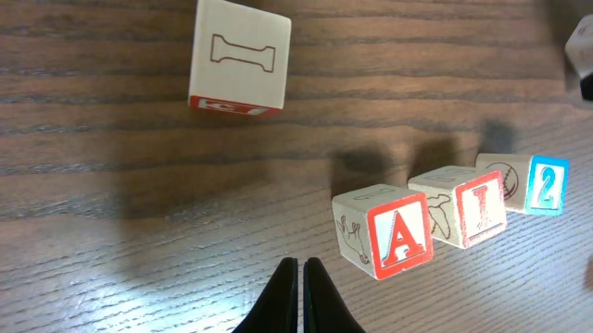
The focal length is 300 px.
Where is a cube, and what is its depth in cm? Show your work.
Pixel: (242, 33)
Edges: (192, 53), (286, 62)
Size in pixels = √((286 - 192)² + (62 - 53)²) = 94 px
Real size ≈ 2.9 cm
Distance from the camera = focal length · real size / size in pixels = 300 · 2.9 / 94 = 9.3 cm
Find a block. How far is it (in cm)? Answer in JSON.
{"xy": [380, 212], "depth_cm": 11.5}
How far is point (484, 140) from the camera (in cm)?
17.3
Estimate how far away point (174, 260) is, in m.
0.119
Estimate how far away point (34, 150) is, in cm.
10.1
